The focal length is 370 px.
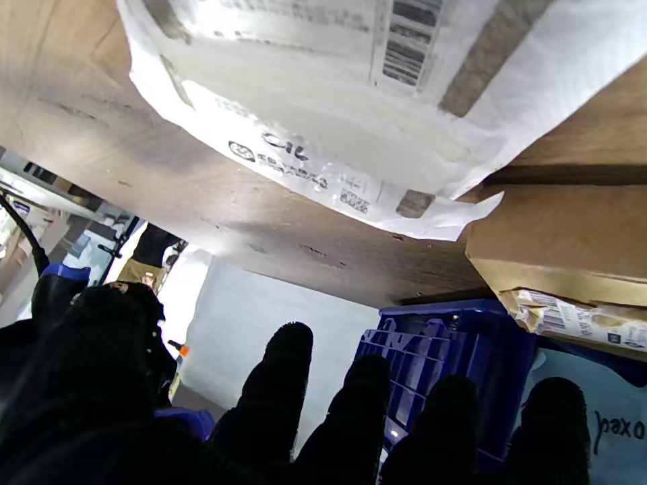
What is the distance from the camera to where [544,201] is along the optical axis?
5.31 inches

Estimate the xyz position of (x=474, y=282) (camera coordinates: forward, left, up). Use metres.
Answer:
(0.272, -0.114, -0.030)

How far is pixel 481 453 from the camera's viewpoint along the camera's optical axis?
22.8 cm

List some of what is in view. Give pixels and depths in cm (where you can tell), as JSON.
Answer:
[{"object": "mailer", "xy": [360, 101]}, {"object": "box", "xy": [630, 243], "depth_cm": 11.1}]

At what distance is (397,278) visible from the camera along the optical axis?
36.3 cm

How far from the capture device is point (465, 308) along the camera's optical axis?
0.949 feet

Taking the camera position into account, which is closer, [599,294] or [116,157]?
[599,294]

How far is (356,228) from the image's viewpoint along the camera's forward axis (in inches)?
10.76

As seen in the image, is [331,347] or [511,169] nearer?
[511,169]

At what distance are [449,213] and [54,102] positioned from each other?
315 millimetres

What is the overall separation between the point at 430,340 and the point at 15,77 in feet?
1.233

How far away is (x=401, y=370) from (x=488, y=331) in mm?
112

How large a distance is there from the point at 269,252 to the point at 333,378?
1.085 ft

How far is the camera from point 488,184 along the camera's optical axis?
0.501 feet

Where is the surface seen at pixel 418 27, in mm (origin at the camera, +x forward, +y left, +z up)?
(89, -23, 52)

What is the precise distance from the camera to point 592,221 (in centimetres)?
12.1

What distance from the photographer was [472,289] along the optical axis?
29.3cm

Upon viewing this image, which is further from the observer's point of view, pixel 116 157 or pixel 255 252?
pixel 255 252
